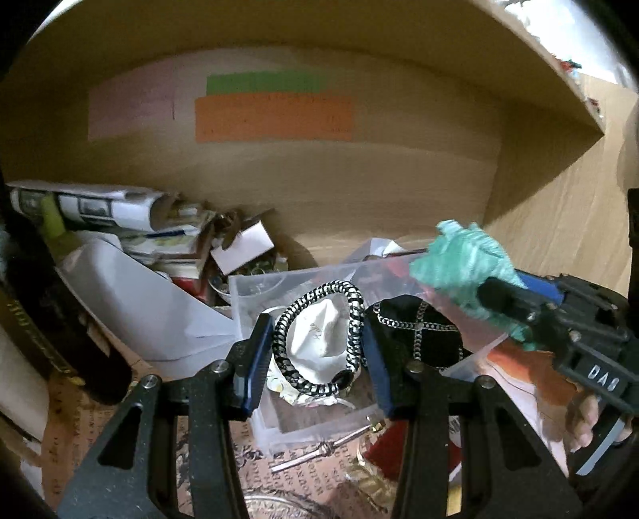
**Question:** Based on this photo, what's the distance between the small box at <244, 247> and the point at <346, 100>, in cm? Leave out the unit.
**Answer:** 22.8

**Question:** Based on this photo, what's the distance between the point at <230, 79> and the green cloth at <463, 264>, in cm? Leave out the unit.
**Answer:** 30.7

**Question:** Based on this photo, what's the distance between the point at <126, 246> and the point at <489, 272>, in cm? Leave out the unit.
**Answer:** 29.5

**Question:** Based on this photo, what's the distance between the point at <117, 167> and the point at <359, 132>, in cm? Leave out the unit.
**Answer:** 34.5

